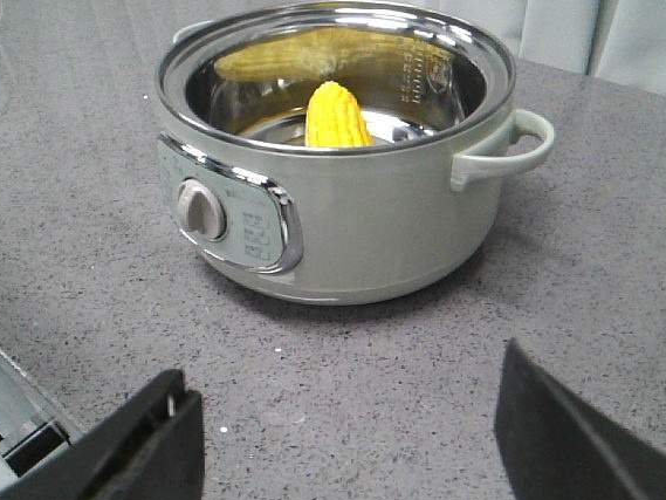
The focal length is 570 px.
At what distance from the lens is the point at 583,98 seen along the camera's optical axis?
2.094 ft

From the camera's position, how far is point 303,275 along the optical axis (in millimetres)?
358

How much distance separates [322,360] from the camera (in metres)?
0.372

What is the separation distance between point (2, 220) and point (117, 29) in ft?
1.487

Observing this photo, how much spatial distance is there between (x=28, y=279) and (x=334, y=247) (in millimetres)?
251

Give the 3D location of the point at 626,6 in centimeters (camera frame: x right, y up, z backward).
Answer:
(31.2, 25.8, -61.6)

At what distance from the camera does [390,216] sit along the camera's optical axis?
0.335m

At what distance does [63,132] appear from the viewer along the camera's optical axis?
2.000ft

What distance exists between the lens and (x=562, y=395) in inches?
3.74

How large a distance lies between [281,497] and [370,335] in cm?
12.1

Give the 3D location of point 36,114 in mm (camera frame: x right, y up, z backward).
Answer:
(-328, 150, -644)

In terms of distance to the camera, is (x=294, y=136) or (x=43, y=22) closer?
(x=294, y=136)

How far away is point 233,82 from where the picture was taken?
451 millimetres

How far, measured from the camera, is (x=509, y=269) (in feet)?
1.421

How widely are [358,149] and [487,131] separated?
83mm

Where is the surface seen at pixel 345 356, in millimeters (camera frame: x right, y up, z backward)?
(8, -69, -374)

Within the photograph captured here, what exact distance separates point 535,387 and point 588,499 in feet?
0.074

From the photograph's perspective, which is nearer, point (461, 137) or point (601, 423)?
point (601, 423)

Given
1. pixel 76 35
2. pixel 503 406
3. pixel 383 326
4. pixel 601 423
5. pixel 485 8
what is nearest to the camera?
pixel 601 423

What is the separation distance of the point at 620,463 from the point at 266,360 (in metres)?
0.311

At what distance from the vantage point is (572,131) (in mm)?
584

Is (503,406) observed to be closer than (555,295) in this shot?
Yes

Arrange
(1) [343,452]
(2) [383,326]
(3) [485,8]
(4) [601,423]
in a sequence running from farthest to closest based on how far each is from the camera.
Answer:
(3) [485,8], (2) [383,326], (1) [343,452], (4) [601,423]
